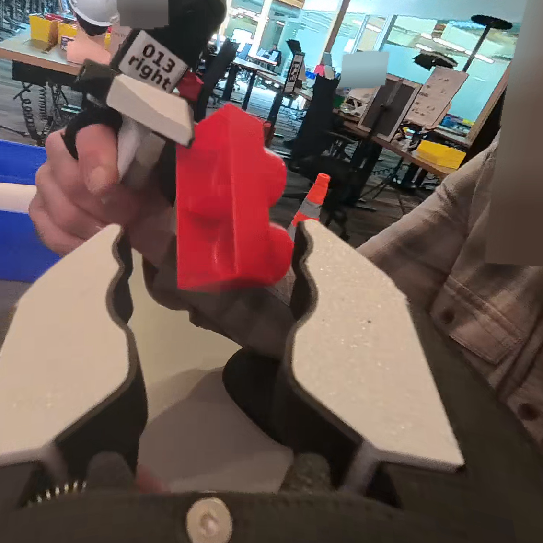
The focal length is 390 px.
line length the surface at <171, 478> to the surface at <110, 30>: 1.964 m
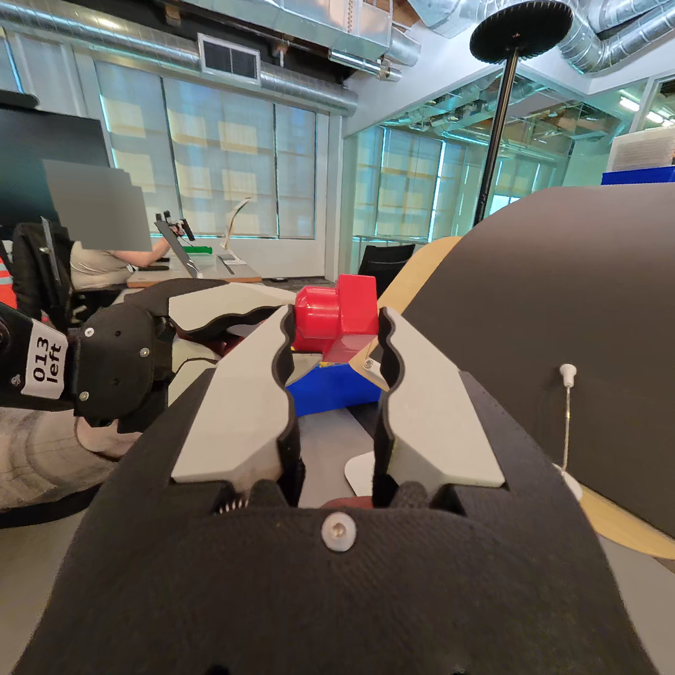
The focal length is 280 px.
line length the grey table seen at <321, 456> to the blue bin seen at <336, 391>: 0.124 m
